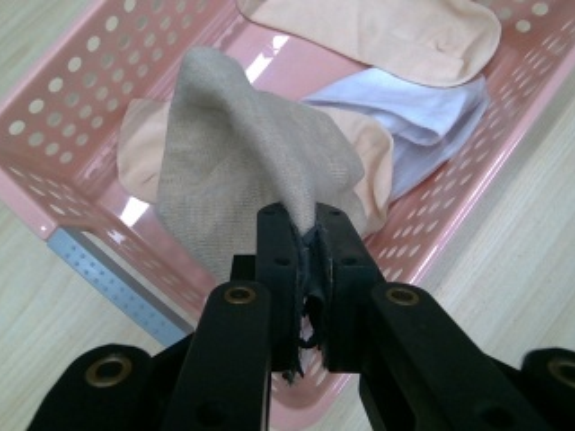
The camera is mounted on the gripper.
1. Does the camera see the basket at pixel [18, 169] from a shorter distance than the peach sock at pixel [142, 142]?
yes
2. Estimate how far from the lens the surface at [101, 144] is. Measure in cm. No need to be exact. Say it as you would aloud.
twenty-six centimetres
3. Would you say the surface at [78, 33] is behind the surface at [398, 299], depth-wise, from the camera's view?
yes
